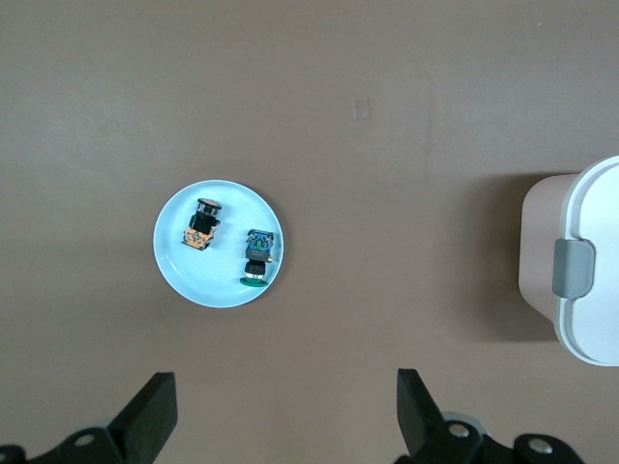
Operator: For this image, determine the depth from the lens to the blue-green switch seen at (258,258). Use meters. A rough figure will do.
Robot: 0.52 meters.
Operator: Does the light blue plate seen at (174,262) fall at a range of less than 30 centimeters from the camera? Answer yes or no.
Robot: No
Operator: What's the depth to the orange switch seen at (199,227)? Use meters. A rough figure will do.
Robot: I'd estimate 0.52 meters.
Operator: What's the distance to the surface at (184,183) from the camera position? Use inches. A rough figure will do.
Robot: The camera is 21 inches from the surface at (184,183).
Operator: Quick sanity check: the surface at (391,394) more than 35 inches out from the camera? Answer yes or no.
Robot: No
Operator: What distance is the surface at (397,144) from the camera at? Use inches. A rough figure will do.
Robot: It's roughly 21 inches from the lens.
